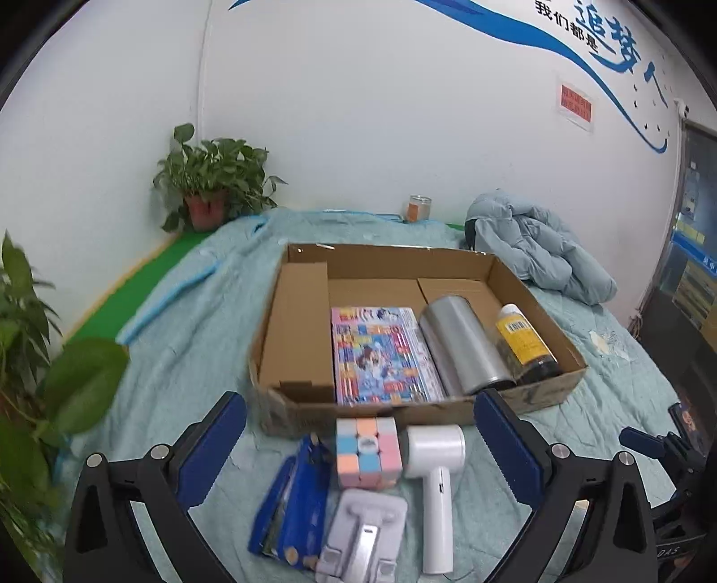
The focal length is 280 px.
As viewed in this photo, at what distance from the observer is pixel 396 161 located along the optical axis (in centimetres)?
91.6

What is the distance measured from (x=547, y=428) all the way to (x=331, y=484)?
0.950 feet

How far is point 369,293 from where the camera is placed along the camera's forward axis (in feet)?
1.730

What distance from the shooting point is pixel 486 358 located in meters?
0.285

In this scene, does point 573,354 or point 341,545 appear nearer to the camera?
point 341,545

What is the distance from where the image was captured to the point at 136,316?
35.8 cm

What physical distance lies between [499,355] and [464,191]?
3.022 feet

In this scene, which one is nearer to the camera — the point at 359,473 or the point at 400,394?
the point at 359,473

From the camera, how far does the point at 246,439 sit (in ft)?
0.890

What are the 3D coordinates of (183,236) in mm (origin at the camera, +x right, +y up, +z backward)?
(-632, 274, -831)

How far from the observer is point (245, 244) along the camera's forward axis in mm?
634

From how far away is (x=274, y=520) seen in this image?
7.54 inches

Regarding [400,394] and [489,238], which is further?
[489,238]

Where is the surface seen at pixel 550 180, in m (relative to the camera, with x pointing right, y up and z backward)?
(0.893, 0.610, -0.945)

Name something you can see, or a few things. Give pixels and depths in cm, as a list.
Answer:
- small jar [419,208]: 94.5 cm
- colourful book [381,354]: 35.1 cm
- blue case [291,498]: 18.9 cm
- pale grey stand [363,533]: 18.4 cm
- pastel cube [368,451]: 22.3 cm
- open cardboard box [542,395]: 29.3 cm

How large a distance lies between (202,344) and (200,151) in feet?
2.170

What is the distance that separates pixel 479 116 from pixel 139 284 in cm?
127.7

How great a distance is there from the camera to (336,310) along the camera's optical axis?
0.415 m
